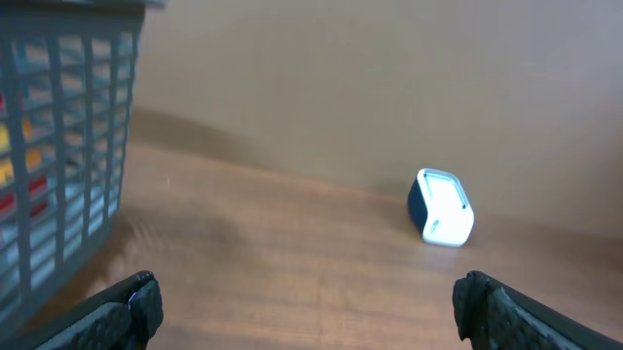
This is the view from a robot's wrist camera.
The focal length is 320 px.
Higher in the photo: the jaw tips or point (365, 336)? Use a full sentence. The jaw tips are higher in the photo.
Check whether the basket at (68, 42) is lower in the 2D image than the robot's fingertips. No.
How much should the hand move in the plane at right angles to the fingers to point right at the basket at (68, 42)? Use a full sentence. The gripper is lined up with the basket at (68, 42) once it moves 6 inches left and 2 inches up.
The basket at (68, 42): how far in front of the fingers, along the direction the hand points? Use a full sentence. Only counting the approach direction, the basket at (68, 42) is forward of the fingertip plane by 6 inches.
